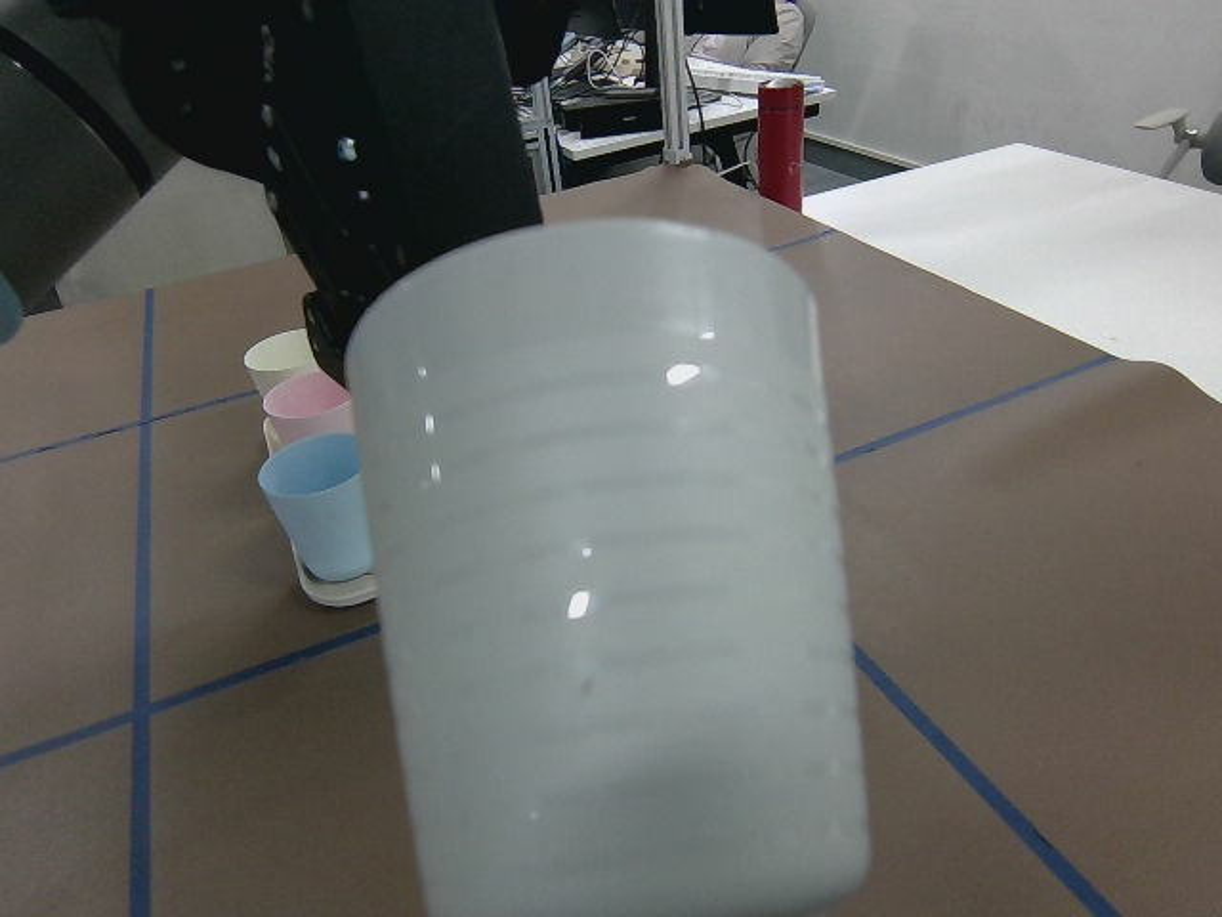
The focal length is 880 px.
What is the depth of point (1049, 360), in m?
0.770
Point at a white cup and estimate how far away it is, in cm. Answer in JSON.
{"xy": [592, 421], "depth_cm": 12.0}
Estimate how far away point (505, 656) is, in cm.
11.9
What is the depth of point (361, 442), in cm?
14.1
